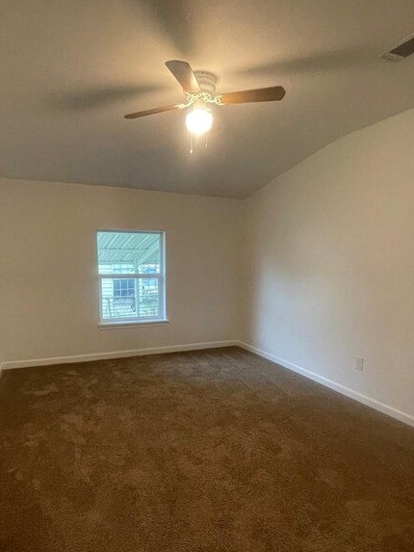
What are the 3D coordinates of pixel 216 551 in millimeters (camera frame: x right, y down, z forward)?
(42, 1271, 1304)

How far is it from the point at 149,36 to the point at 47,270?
111 inches

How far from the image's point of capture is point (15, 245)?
3686 mm

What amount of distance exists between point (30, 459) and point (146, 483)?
841mm

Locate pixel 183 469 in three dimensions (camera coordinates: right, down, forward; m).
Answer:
(-0.16, 1.26, 1.88)

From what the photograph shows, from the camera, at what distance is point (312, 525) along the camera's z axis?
1510mm

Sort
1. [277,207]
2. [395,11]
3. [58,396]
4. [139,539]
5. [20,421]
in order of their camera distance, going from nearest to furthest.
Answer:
[139,539]
[395,11]
[20,421]
[58,396]
[277,207]

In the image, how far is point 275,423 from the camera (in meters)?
2.57

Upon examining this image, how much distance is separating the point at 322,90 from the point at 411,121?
781 mm

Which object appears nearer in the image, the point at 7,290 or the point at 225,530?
the point at 225,530

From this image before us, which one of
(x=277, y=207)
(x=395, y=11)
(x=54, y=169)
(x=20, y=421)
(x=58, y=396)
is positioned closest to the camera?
(x=395, y=11)

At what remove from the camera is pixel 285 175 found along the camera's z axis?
419 centimetres

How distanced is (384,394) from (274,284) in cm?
186

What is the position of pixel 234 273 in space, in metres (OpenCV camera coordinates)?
(0.39, 0.01, 5.06)

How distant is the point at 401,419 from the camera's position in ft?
8.90

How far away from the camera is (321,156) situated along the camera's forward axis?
12.0 feet

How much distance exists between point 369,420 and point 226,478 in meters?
1.52

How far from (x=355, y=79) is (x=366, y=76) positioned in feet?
0.21

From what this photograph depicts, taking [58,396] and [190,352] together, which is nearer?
[58,396]

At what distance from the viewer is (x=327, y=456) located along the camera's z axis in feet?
7.04

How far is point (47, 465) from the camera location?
1.82m

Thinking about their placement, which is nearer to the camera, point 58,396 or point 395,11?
point 395,11

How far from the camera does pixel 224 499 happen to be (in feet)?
5.40
